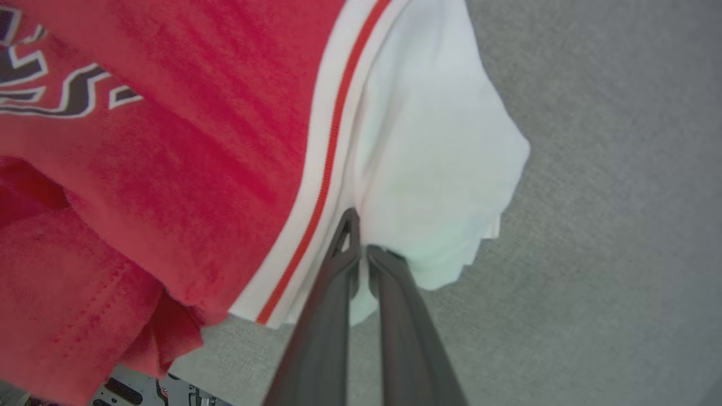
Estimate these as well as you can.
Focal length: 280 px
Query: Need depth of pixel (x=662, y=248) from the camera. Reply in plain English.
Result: Pixel (x=662, y=248) appears at a camera distance of 14.1 cm.
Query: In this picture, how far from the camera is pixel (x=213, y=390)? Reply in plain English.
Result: The camera is separated from pixel (x=213, y=390) by 14.5 cm.
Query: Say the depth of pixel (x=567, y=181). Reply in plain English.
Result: The scene depth at pixel (x=567, y=181) is 12.9 cm.
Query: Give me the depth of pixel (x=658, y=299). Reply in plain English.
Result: From the viewpoint of this photo, pixel (x=658, y=299) is 14.6 cm away.
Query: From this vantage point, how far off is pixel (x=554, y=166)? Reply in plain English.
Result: The distance from the camera to pixel (x=554, y=166) is 12.8 cm.
